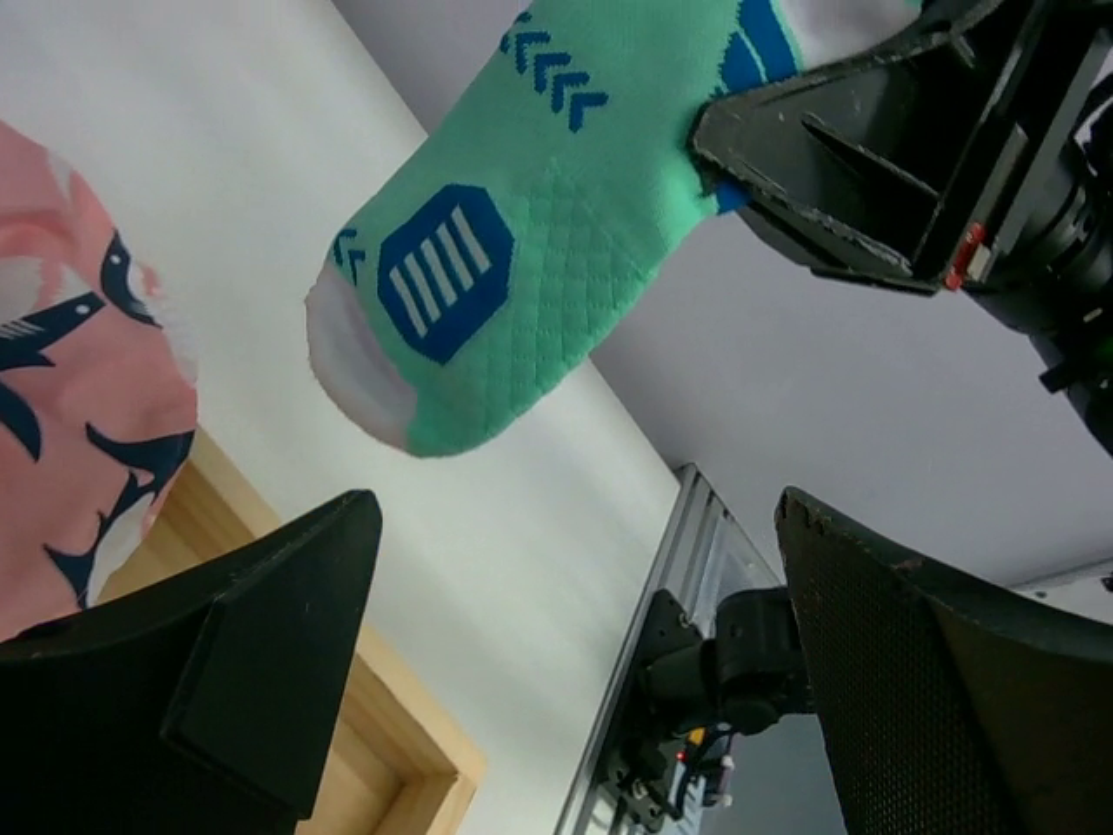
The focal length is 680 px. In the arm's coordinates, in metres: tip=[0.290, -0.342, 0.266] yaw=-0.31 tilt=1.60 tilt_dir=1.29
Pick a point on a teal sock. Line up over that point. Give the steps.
Teal sock: at (527, 225)
Spot straight below the gripper: (118, 746)
Offset right in the image ≈ -0.025 m, after correcting for the viewing angle (in raw pixels, the point is right of the landing spot)
Offset up in the image ≈ 0.076 m
Image right, in the arm's axes = (cos(yaw), sin(yaw)) = (cos(-0.31), sin(-0.31)) = (0.952, -0.305)
Image up, in the arm's axes = (-sin(yaw), cos(yaw)) = (0.305, 0.952)
Move = offset right × image right + offset up × image up = -0.025 × (0.952, -0.305) + 0.076 × (0.305, 0.952) = (-0.001, 0.080) m
Goal = tip + move = (0.290, -0.342) + (-0.001, 0.080) = (0.289, -0.262) m
Length of the move = √((-0.001)² + 0.080²) = 0.080 m
Lined up before moving (within 0.02 m)? 0.080 ≥ 0.02, so no
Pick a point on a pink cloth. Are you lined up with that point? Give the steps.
Pink cloth: at (98, 399)
Spot straight below the gripper: (118, 746)
Offset right in the image ≈ -0.078 m
Offset up in the image ≈ 0.103 m
Image right, in the arm's axes = (cos(yaw), sin(yaw)) = (cos(-0.31), sin(-0.31)) = (0.952, -0.305)
Image up, in the arm's axes = (-sin(yaw), cos(yaw)) = (0.305, 0.952)
Move = offset right × image right + offset up × image up = -0.078 × (0.952, -0.305) + 0.103 × (0.305, 0.952) = (-0.043, 0.122) m
Goal = tip + move = (0.290, -0.342) + (-0.043, 0.122) = (0.247, -0.220) m
Length of the move = √((-0.043)² + 0.122²) = 0.129 m
Lined up (within 0.02 m)? 0.129 ≥ 0.02, so no
